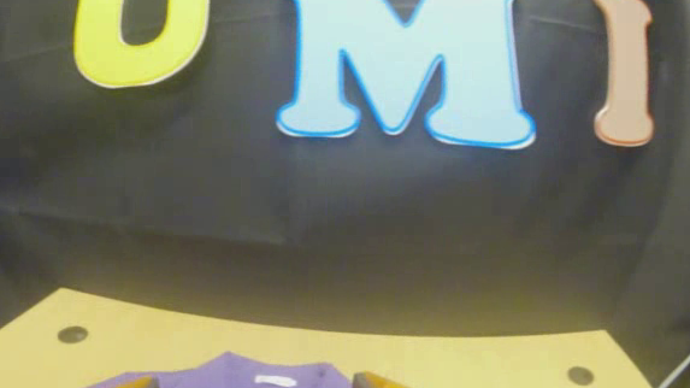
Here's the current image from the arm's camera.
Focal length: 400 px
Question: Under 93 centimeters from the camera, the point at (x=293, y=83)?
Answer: Yes.

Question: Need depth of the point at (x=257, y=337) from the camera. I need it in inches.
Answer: 21.3

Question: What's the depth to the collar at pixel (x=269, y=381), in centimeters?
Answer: 42.9

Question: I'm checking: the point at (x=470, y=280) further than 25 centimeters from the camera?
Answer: Yes.

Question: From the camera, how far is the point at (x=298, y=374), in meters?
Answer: 0.451

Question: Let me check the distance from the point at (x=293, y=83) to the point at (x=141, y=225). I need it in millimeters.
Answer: 340

